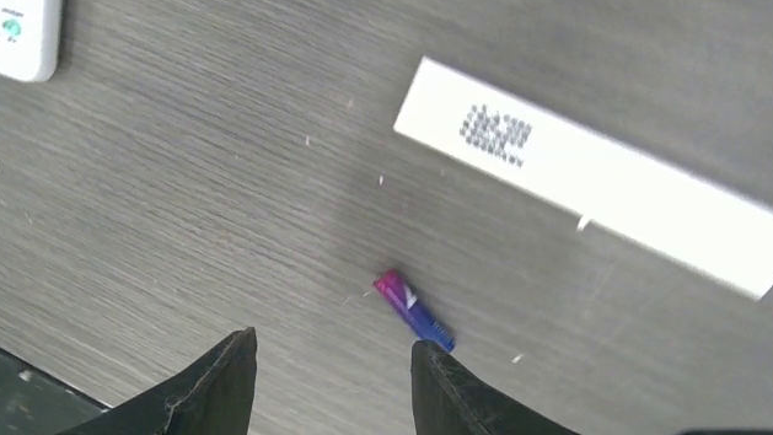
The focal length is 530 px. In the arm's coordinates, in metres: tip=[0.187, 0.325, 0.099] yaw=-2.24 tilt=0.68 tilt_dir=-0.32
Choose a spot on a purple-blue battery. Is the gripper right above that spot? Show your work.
Purple-blue battery: pixel (391, 286)
Where the gripper would land: (385, 282)
Gap right in the picture ≈ 0.003 m
Gap up in the picture ≈ -0.002 m
Picture right, in the arm's axes = (cos(yaw), sin(yaw)) = (cos(-2.24), sin(-2.24)) = (-0.620, -0.784)
Picture up, in the arm's axes = (-sin(yaw), cos(yaw)) = (0.784, -0.620)
Move = gap right × picture right + gap up × picture up = 0.003 × (-0.620, -0.784) + (-0.002) × (0.784, -0.620) = (-0.003, -0.001) m
New position = tip + move = (0.187, 0.325) + (-0.003, -0.001) = (0.184, 0.324) m
Length of the move = √((-0.003)² + (-0.001)²) = 0.003 m
Lined up (within 0.02 m)? 0.003 < 0.02, so yes
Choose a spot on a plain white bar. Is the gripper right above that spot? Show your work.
Plain white bar: pixel (724, 235)
Where the gripper would land: (385, 282)
Gap right in the picture ≈ 0.125 m
Gap up in the picture ≈ 0.025 m
Picture right, in the arm's axes = (cos(yaw), sin(yaw)) = (cos(-2.24), sin(-2.24)) = (-0.620, -0.784)
Picture up, in the arm's axes = (-sin(yaw), cos(yaw)) = (0.784, -0.620)
Move = gap right × picture right + gap up × picture up = 0.125 × (-0.620, -0.784) + 0.025 × (0.784, -0.620) = (-0.058, -0.114) m
New position = tip + move = (0.187, 0.325) + (-0.058, -0.114) = (0.129, 0.211) m
Length of the move = √((-0.058)² + (-0.114)²) = 0.128 m
Lined up (within 0.02 m)? 0.128 ≥ 0.02, so no
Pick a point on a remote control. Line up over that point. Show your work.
Remote control: pixel (0, 26)
Where the gripper would land: (385, 282)
Gap right in the picture ≈ -0.157 m
Gap up in the picture ≈ 0.102 m
Picture right, in the arm's axes = (cos(yaw), sin(yaw)) = (cos(-2.24), sin(-2.24)) = (-0.620, -0.784)
Picture up, in the arm's axes = (-sin(yaw), cos(yaw)) = (0.784, -0.620)
Move = gap right × picture right + gap up × picture up = -0.157 × (-0.620, -0.784) + 0.102 × (0.784, -0.620) = (0.177, 0.060) m
New position = tip + move = (0.187, 0.325) + (0.177, 0.060) = (0.364, 0.385) m
Length of the move = √(0.177² + 0.060²) = 0.187 m
Lined up to begin with (within 0.02 m)? 0.187 ≥ 0.02, so no
